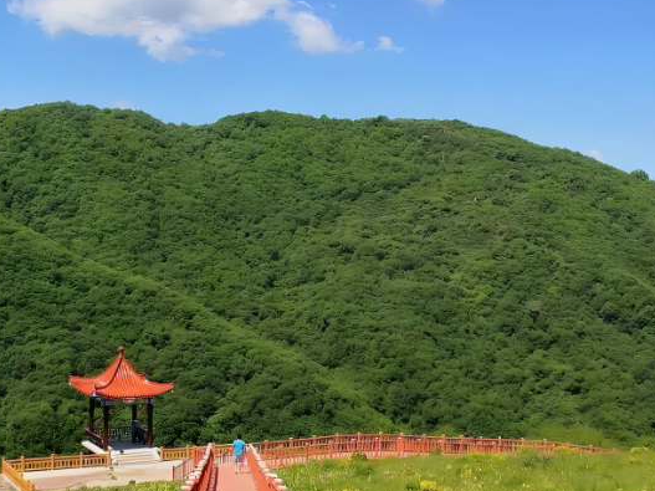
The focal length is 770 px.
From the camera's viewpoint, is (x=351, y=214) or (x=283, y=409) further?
(x=351, y=214)

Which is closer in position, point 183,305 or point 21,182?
point 183,305

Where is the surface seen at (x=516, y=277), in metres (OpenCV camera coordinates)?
(12.57, 2.20, 52.90)

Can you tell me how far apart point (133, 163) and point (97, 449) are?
39096 millimetres

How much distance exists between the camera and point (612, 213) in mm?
63392

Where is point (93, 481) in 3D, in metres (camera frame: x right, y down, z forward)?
(-7.54, 7.63, 24.00)

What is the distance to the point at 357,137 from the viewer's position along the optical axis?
75959mm

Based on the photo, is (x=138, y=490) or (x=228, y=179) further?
(x=228, y=179)

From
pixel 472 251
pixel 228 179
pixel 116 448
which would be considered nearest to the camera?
pixel 116 448

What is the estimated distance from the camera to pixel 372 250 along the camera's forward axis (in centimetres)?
5759

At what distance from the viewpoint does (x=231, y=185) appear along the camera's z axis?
6670cm

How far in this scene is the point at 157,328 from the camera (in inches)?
1660

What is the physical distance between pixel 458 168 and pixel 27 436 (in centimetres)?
4816

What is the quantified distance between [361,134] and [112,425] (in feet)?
158

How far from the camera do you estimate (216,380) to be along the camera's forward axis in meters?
38.9

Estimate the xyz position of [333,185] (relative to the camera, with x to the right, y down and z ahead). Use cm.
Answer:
(48, -517, 6758)

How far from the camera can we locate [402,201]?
65.4 m

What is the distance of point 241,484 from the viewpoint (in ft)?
67.5

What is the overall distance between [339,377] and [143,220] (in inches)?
893

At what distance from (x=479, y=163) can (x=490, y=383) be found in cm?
3170

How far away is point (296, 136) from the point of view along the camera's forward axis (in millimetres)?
74662

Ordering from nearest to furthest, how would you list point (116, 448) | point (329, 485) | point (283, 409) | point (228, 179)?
point (329, 485) < point (116, 448) < point (283, 409) < point (228, 179)

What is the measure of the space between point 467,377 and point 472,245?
1640 centimetres
